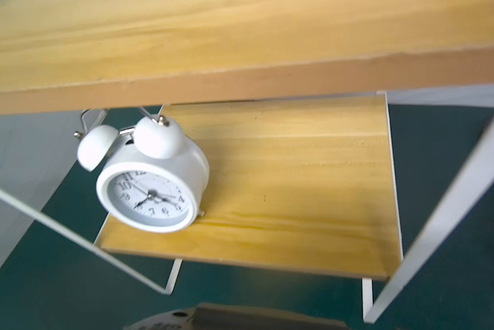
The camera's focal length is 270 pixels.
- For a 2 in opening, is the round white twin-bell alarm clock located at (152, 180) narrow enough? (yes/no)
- No.
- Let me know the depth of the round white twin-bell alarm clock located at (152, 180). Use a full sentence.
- The camera sees the round white twin-bell alarm clock located at (152, 180) at a depth of 8.6 in.
